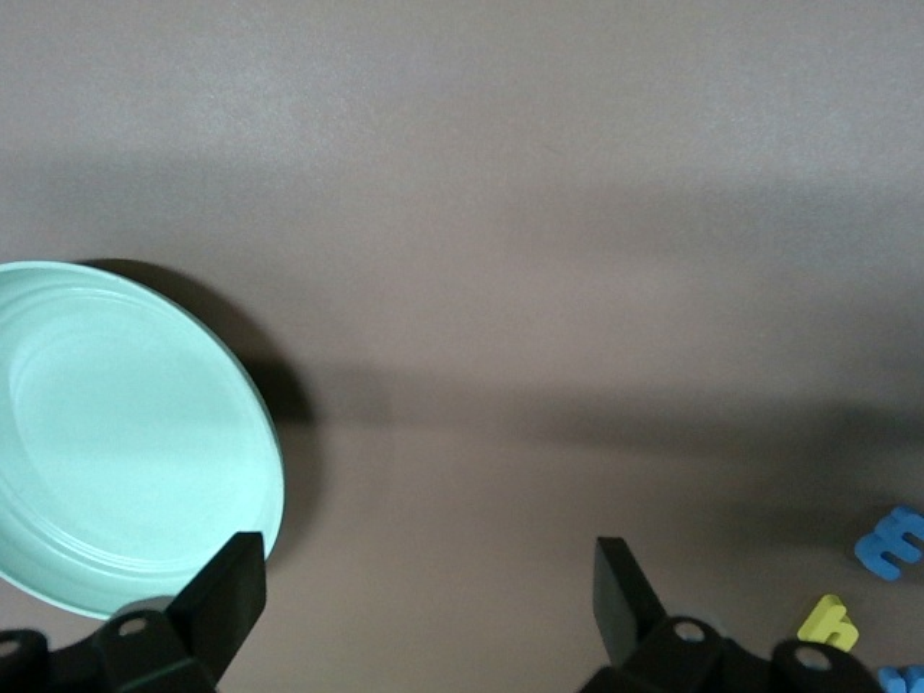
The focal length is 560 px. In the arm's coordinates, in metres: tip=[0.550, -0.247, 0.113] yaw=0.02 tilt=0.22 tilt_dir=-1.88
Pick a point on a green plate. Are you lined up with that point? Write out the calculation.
Green plate: at (130, 462)
Going straight down, the gripper lands at: (462, 407)
Offset right in the image ≈ -0.181 m
Offset up in the image ≈ -0.034 m
Image right, in the arm's axes = (cos(yaw), sin(yaw)) = (cos(0.02), sin(0.02)) = (1.000, 0.020)
Image up, in the arm's axes = (-sin(yaw), cos(yaw)) = (-0.020, 1.000)
Move = offset right * image right + offset up * image up = -0.181 * (1.000, 0.020) + (-0.034) * (-0.020, 1.000) = (-0.180, -0.038) m
Goal = tip + move = (0.550, -0.247) + (-0.180, -0.038) = (0.370, -0.285) m
Length of the move = sqrt((-0.180)^2 + (-0.038)^2) = 0.184 m
Lined up (within 0.02 m)? 0.184 >= 0.02, so no
